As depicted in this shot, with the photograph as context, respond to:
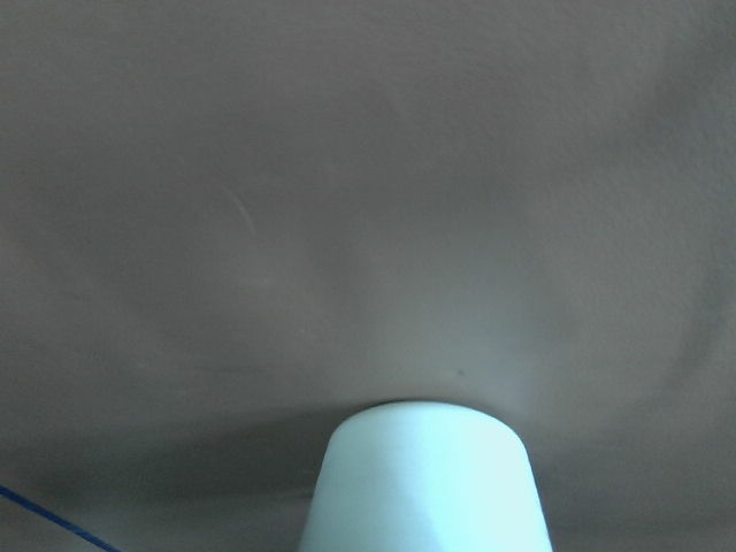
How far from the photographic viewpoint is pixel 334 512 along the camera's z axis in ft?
0.39

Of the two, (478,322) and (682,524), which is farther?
(682,524)

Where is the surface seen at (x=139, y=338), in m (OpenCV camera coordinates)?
(-0.056, 0.014, 0.130)

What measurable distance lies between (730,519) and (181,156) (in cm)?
22.0

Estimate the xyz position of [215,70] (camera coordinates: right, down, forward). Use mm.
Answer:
(-22, -30, 76)

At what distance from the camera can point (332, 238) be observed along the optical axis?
0.10 m

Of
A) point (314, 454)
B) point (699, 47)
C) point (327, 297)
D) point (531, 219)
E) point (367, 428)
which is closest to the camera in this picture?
point (699, 47)

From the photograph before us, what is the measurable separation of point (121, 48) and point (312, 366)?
0.08m

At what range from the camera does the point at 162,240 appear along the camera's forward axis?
10.3 centimetres

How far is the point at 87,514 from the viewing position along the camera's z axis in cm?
24.6

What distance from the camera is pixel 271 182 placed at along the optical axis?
9.1 cm

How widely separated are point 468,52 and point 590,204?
3.5 centimetres

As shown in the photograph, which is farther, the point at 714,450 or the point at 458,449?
the point at 714,450

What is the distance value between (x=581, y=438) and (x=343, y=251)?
9.8cm

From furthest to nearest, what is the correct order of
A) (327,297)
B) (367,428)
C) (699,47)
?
(367,428) → (327,297) → (699,47)

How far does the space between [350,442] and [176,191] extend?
0.07 m

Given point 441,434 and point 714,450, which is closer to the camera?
point 441,434

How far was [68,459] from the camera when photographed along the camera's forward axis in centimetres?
19.5

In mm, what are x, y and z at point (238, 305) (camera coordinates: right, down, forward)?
(-28, 6, 117)

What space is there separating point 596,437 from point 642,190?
91 mm

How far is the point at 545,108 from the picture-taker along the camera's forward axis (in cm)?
7.7

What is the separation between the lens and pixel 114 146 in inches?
3.44

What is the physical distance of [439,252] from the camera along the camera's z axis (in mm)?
100
